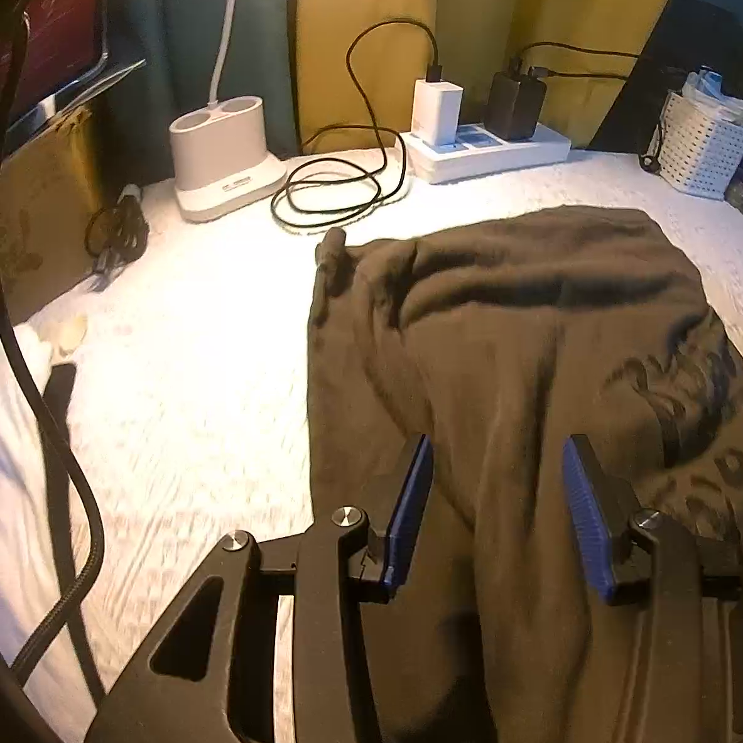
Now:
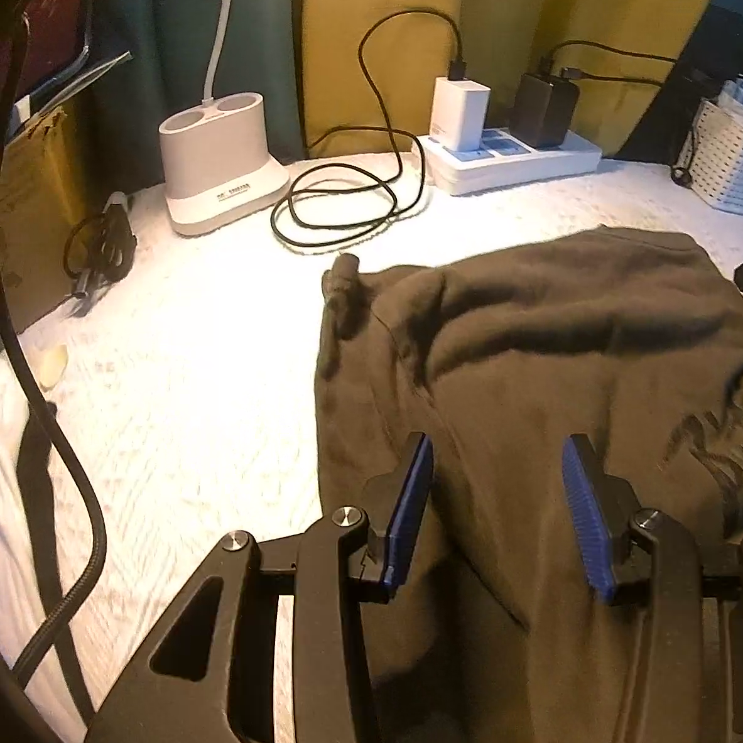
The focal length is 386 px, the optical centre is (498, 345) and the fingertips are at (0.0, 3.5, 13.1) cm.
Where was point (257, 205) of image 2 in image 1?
[258, 195]
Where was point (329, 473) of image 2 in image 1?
[317, 397]
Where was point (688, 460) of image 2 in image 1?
[628, 393]
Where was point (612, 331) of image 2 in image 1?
[561, 288]
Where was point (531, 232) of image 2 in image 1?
[499, 211]
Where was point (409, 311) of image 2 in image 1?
[386, 270]
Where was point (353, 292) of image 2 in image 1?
[341, 259]
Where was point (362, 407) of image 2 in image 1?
[346, 348]
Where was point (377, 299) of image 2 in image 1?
[360, 264]
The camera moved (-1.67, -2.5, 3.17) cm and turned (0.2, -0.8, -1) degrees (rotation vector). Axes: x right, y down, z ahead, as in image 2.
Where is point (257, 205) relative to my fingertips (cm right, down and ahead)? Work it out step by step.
Same point in image 1: (258, 195)
Lens distortion: too large to triangulate
Depth ≈ 22.9 cm
Right of the camera ≈ -17.7 cm
Down from the camera ≈ -10.3 cm
From the fingertips = (right, down, depth) − fingertips = (-17.7, -10.3, 22.9) − (0.0, 3.5, 13.1) = (-17.7, -13.8, 9.8) cm
Between the fingers? no
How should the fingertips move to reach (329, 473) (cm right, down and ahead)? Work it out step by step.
Same point in image 1: (317, 397)
Lens distortion: too large to triangulate
Depth ≈ 12.9 cm
Right of the camera ≈ -6.3 cm
Down from the camera ≈ 4.8 cm
From the fingertips = (right, down, depth) − fingertips = (-6.3, 4.8, 12.9) − (0.0, 3.5, 13.1) = (-6.3, 1.3, -0.2) cm
Between the fingers? no
